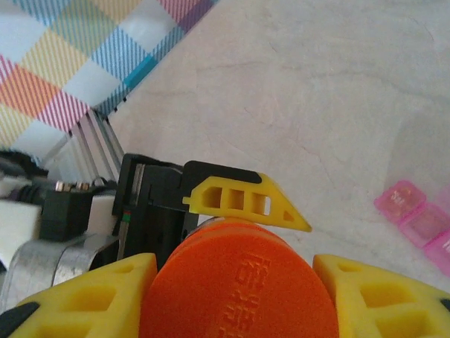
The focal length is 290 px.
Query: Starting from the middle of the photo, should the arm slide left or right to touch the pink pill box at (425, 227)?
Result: right
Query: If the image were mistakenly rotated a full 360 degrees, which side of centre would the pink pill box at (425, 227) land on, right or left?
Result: right
